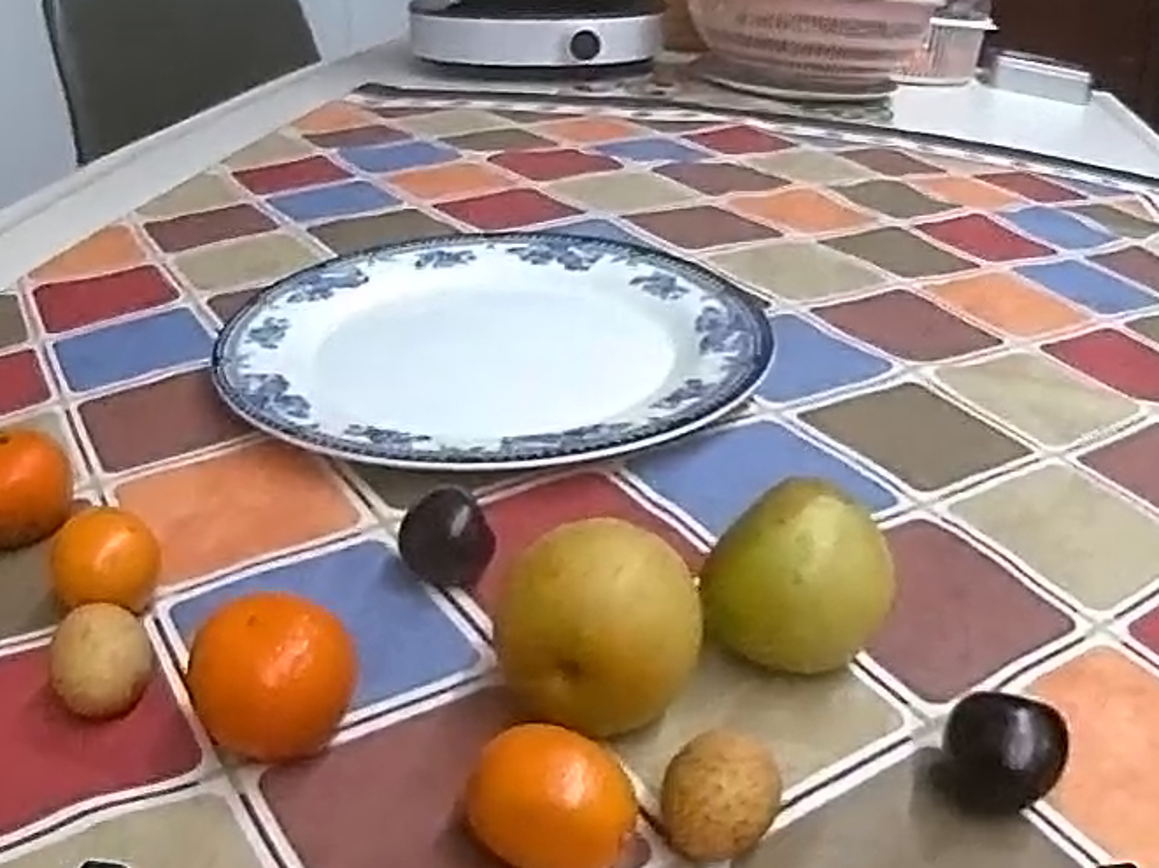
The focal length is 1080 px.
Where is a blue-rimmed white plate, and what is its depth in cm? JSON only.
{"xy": [539, 344], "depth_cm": 42.7}
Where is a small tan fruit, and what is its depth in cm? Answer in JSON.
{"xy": [725, 779], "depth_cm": 21.6}
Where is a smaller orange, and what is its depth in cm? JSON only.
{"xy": [549, 802], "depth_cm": 21.0}
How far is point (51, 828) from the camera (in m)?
0.220
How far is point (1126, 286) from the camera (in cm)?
54.6
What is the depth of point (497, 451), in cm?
33.9
